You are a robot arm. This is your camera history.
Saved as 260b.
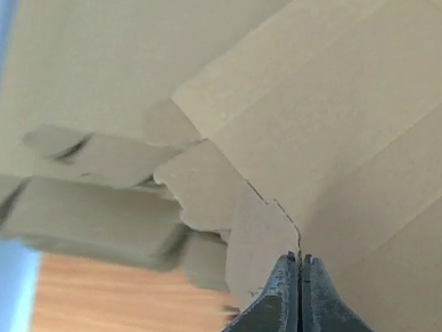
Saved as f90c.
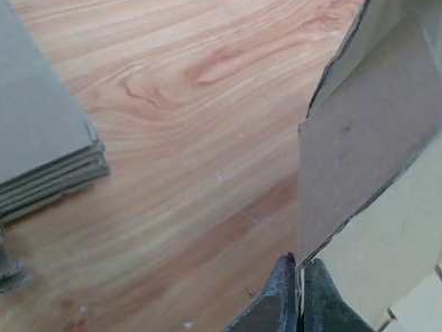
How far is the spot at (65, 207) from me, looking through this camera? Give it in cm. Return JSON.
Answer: {"answer_cm": 26.6}
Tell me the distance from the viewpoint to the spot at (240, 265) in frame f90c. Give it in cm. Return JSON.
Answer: {"answer_cm": 27.6}
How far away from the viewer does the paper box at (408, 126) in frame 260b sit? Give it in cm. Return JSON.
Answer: {"answer_cm": 28.7}
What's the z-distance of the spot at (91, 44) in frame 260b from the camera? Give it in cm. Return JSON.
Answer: {"answer_cm": 44.5}
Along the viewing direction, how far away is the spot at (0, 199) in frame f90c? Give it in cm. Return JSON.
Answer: {"answer_cm": 22.9}
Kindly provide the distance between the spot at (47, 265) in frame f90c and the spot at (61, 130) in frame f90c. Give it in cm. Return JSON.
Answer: {"answer_cm": 6.5}
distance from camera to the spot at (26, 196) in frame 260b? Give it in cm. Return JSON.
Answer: {"answer_cm": 45.0}
